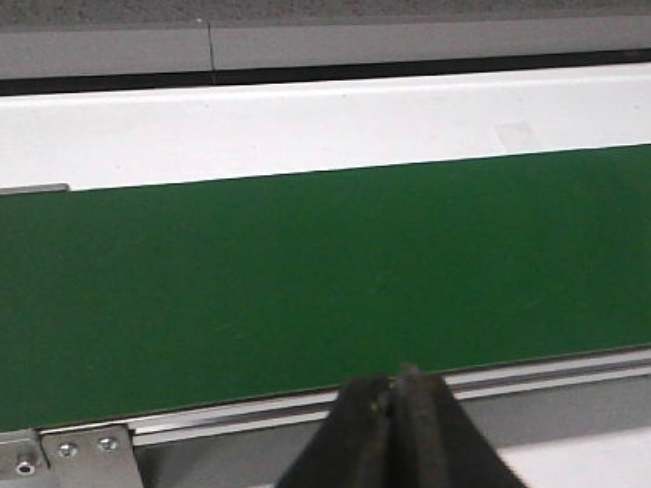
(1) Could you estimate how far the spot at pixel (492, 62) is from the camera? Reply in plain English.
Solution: The distance between the lens and the spot at pixel (492, 62) is 64.8 cm.
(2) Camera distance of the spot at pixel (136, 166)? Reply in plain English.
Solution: The spot at pixel (136, 166) is at a depth of 55.3 cm.
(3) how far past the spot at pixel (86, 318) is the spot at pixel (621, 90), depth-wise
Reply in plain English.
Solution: Measured from the camera, the spot at pixel (621, 90) sits behind the spot at pixel (86, 318) by 26.4 cm.
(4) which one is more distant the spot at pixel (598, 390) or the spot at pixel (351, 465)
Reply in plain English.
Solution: Seen from the camera, of the spot at pixel (598, 390) and the spot at pixel (351, 465) the further one is the spot at pixel (598, 390).
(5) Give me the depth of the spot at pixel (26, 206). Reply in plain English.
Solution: From the look of it, the spot at pixel (26, 206) is 42.0 cm from the camera.
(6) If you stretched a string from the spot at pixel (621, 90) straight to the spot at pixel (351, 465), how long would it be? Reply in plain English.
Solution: The direct distance between the spot at pixel (621, 90) and the spot at pixel (351, 465) works out to 61.3 cm.
